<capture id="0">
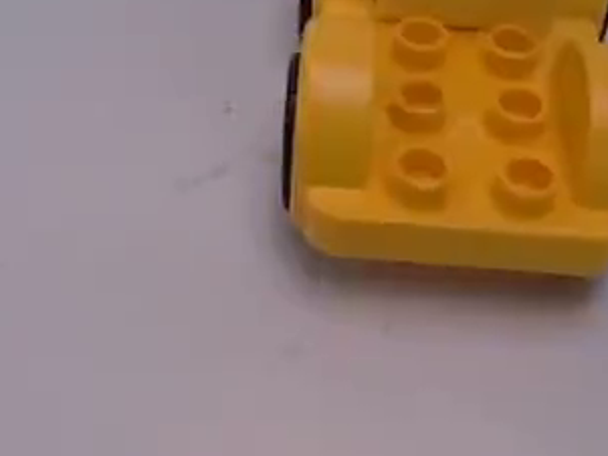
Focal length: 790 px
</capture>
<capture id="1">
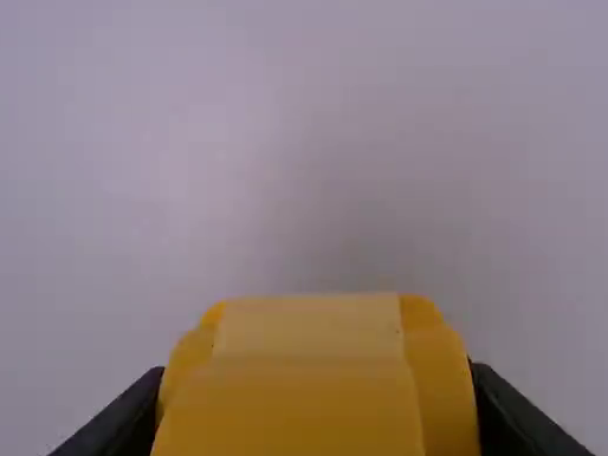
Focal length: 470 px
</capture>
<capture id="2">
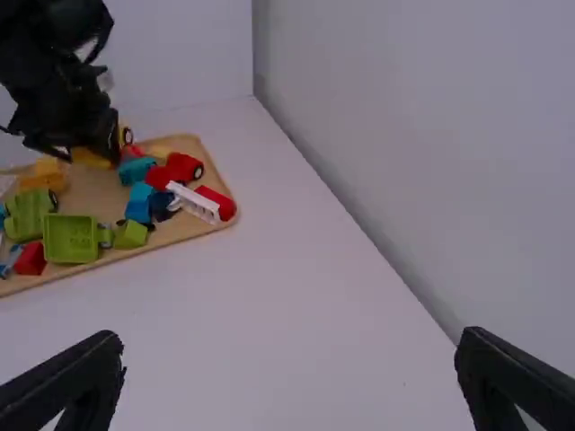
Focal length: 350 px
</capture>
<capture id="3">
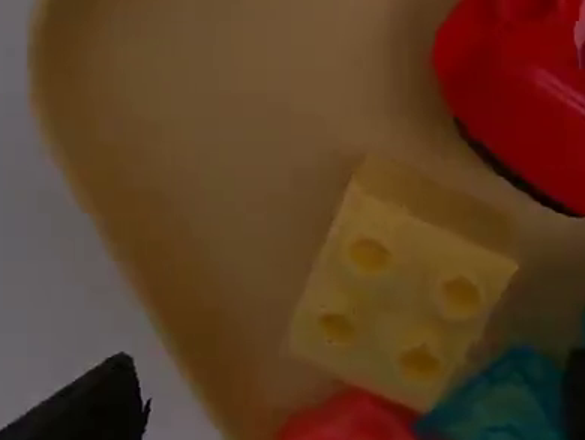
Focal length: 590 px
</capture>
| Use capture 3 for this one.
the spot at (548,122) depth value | 0.080 m. |
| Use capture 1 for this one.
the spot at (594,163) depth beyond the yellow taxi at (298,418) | 0.124 m. |
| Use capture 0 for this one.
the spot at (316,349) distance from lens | 0.127 m. |
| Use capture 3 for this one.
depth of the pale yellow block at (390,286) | 0.110 m. |
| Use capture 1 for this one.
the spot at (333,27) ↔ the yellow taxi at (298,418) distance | 0.157 m. |
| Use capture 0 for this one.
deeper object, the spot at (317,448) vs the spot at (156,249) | The spot at (156,249). |
